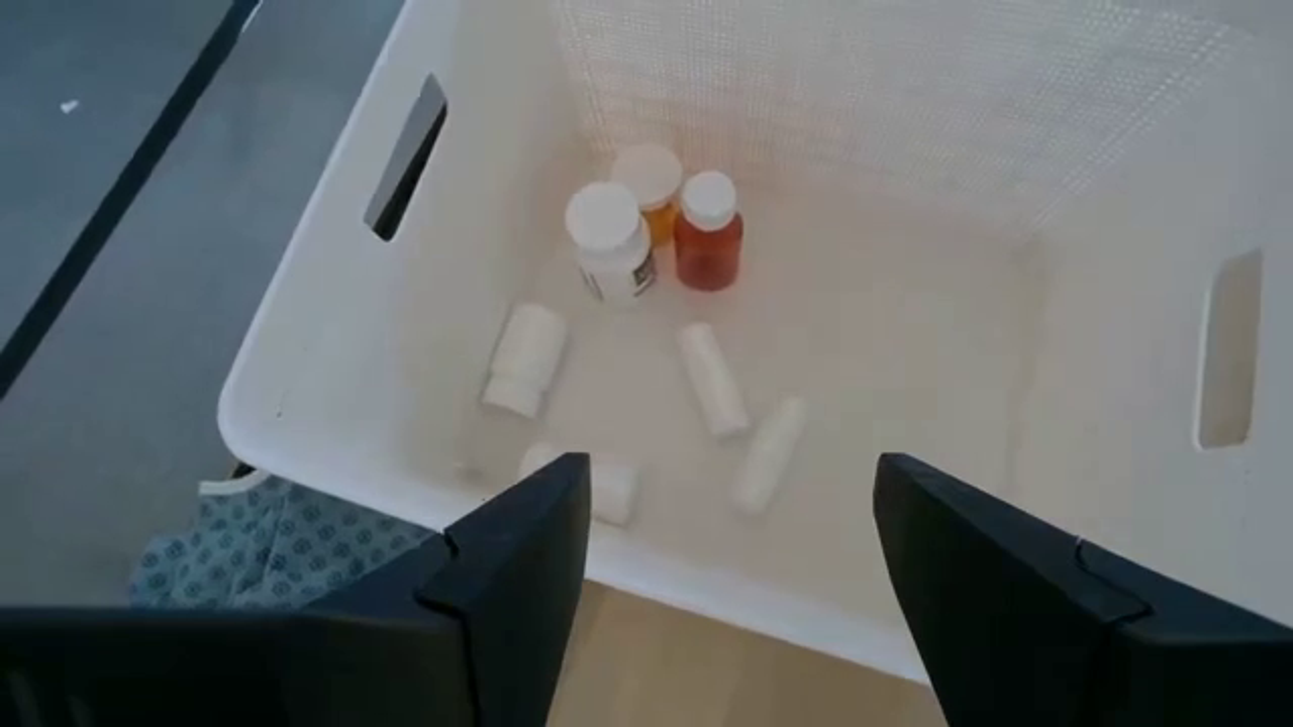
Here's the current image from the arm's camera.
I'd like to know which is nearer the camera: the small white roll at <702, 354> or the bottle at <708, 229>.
bottle

